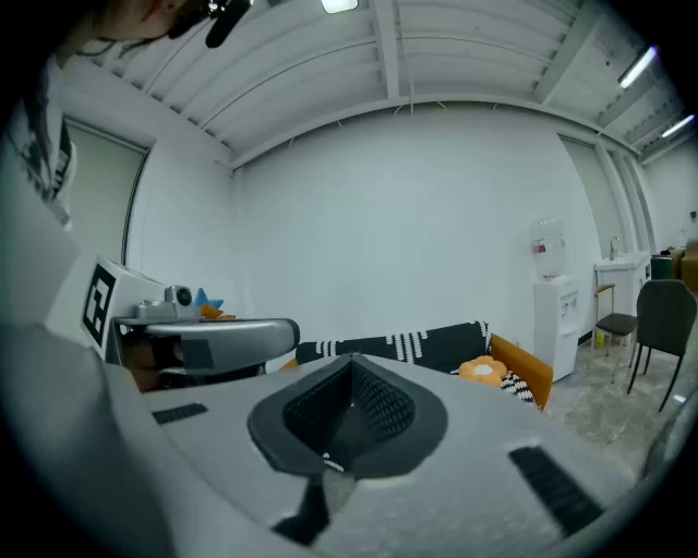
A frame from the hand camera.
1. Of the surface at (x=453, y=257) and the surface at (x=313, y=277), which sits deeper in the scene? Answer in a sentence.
Seen from the camera, of the surface at (x=453, y=257) and the surface at (x=313, y=277) the further one is the surface at (x=313, y=277).
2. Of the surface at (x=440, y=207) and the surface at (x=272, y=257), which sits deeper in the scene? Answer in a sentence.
Seen from the camera, of the surface at (x=440, y=207) and the surface at (x=272, y=257) the further one is the surface at (x=272, y=257).
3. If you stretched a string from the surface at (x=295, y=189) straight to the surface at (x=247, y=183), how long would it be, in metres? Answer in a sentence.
The real-world distance between the surface at (x=295, y=189) and the surface at (x=247, y=183) is approximately 0.76m.
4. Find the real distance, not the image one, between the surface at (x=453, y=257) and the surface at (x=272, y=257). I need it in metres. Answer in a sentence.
The real-world distance between the surface at (x=453, y=257) and the surface at (x=272, y=257) is approximately 1.61m.
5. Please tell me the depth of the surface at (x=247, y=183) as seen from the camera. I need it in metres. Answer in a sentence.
Along the camera's viewing axis, the surface at (x=247, y=183) is 1.65m out.
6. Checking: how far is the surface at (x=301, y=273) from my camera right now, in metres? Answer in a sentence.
The depth of the surface at (x=301, y=273) is 1.44m.
